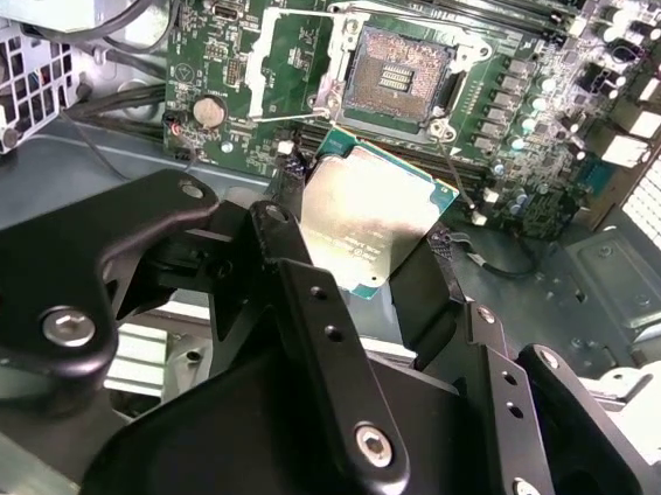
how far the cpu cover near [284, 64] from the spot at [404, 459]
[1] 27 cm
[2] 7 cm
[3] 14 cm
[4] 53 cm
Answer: 1
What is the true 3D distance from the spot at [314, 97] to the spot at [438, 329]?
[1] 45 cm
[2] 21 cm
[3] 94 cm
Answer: 2
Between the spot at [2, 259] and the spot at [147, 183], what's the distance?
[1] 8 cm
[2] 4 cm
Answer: 2
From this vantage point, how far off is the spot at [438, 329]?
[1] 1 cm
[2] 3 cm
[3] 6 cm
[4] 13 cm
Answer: 4
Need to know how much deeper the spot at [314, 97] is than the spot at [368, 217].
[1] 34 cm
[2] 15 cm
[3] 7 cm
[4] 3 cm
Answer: 2
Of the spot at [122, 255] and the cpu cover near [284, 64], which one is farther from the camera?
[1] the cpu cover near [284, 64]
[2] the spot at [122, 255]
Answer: 1
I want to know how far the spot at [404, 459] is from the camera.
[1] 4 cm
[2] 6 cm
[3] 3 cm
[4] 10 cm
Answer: 2
